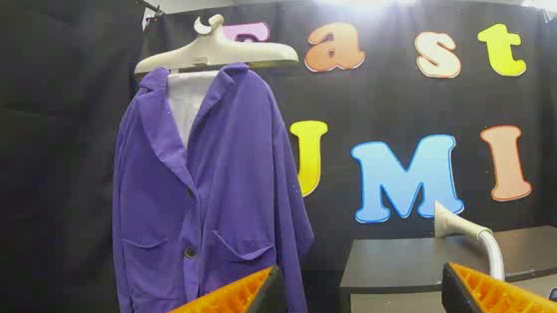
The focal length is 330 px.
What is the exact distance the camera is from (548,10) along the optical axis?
3.120 ft

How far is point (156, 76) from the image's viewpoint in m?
0.66

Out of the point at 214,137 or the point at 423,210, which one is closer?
the point at 214,137

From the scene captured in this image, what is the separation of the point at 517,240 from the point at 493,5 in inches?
47.50

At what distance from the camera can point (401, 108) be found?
1.07m

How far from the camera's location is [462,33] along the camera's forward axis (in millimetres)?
1082

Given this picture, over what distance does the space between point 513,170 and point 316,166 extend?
0.70 meters

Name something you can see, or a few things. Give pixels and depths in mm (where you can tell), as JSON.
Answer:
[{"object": "jacket", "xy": [207, 198], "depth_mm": 570}, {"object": "cabinet", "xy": [400, 259], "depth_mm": 587}, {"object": "hanger", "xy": [216, 51]}]

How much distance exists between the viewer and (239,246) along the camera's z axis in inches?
21.50

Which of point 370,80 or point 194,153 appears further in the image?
point 370,80

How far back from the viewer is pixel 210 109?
0.59 metres

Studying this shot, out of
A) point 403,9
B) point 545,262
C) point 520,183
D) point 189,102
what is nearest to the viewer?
point 545,262

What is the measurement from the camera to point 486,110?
0.99 metres

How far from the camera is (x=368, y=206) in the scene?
3.360 ft

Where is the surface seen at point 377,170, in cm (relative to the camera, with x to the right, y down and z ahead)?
(32.4, 5.7, 104.0)

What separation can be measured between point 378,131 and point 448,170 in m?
0.29

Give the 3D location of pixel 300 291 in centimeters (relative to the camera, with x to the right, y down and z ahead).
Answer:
(2.7, 28.1, 54.8)

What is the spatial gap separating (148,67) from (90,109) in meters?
0.66
